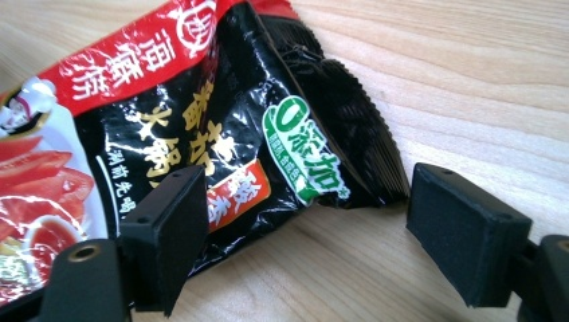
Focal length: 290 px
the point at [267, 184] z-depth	0.103 metres
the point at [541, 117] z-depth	0.105 metres
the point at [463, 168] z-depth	0.106 metres
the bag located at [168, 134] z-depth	0.105 metres
